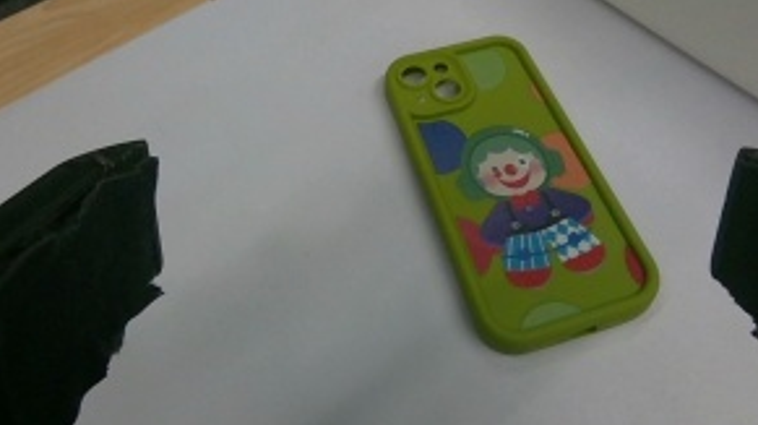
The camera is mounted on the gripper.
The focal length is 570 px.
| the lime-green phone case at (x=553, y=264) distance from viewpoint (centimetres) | 23 |
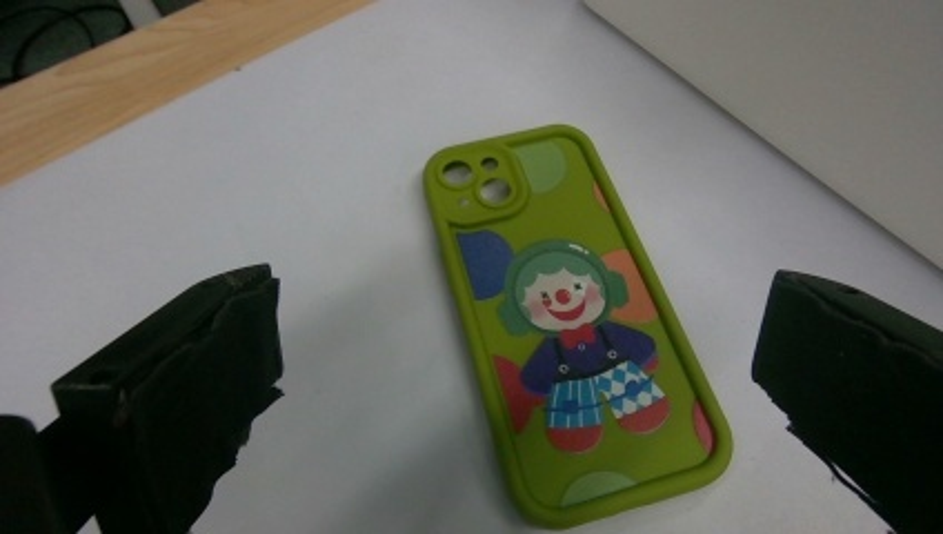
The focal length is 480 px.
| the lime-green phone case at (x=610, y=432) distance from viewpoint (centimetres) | 16 |
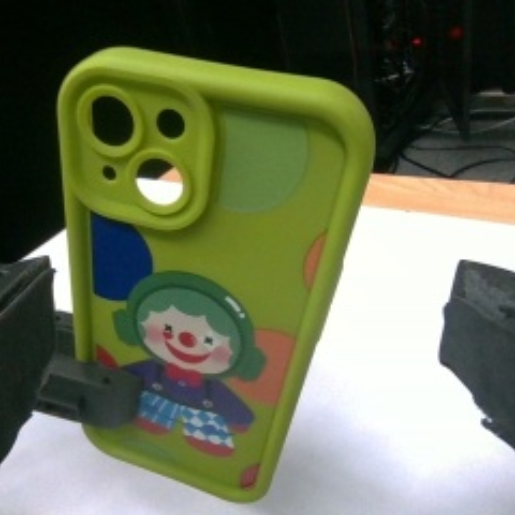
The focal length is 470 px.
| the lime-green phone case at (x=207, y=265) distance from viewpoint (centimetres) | 12 |
